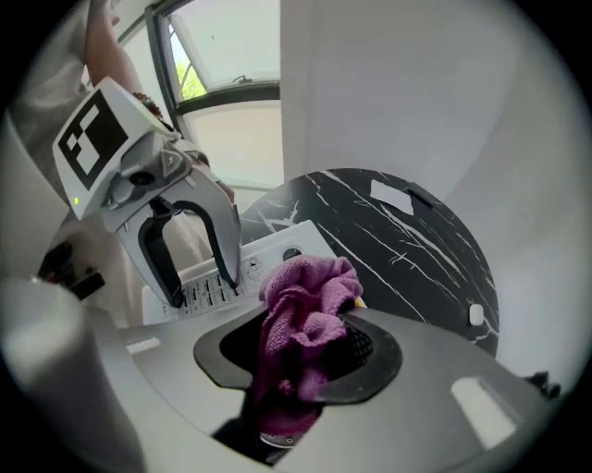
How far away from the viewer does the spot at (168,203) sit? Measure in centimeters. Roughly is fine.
About 9 centimeters.

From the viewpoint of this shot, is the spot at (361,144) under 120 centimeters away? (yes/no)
yes

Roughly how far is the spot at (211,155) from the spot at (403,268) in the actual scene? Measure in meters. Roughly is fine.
Just about 1.47 meters.

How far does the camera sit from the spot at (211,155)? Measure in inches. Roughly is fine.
Roughly 40 inches.

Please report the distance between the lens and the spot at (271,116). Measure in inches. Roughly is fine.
About 29 inches from the camera.

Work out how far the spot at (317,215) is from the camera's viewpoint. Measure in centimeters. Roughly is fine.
Its depth is about 30 centimeters.

